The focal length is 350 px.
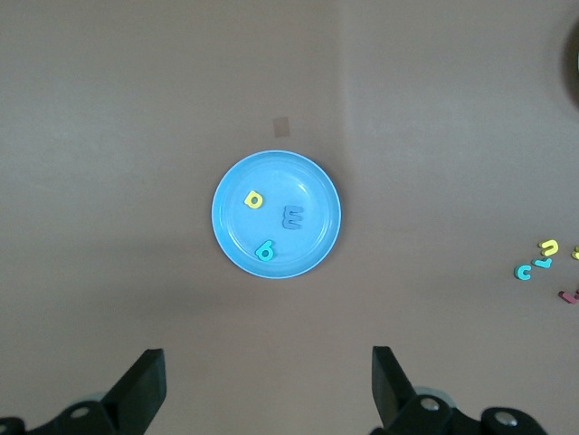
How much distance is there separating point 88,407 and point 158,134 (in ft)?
1.65

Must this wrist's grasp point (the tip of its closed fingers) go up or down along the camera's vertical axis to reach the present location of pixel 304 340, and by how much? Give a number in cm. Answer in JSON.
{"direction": "down", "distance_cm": 13.6}

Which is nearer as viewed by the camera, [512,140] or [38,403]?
[512,140]

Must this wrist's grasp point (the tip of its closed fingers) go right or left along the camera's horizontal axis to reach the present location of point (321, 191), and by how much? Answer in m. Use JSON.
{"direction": "right", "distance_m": 0.056}

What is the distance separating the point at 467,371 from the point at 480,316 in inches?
3.84

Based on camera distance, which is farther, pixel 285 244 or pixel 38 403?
pixel 38 403

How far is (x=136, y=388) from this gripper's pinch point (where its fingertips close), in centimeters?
6.1

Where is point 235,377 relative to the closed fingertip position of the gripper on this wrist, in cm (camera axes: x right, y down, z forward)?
(-8.6, 20.3, 42.9)

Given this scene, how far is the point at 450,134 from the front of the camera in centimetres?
54.6

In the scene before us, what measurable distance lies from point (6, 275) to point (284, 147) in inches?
19.81

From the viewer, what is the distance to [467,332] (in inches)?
22.96

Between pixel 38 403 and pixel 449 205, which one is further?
pixel 38 403

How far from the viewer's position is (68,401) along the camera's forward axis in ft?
1.97

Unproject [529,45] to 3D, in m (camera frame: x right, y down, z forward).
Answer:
(0.362, -0.267, 0.530)

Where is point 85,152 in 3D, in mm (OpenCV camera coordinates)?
(-327, -109, 550)

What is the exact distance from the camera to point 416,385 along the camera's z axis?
59.4 cm

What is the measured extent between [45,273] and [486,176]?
2.401 feet

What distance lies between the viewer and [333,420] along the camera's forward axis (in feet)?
1.98

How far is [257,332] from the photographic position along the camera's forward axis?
584mm

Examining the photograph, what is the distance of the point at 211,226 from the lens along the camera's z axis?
0.56 m

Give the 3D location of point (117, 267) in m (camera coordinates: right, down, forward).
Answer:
(-0.287, 0.076, 0.572)

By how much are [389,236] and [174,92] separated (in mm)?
407

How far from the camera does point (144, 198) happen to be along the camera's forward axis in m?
0.56

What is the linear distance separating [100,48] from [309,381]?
0.63m

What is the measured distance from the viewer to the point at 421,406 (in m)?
0.10
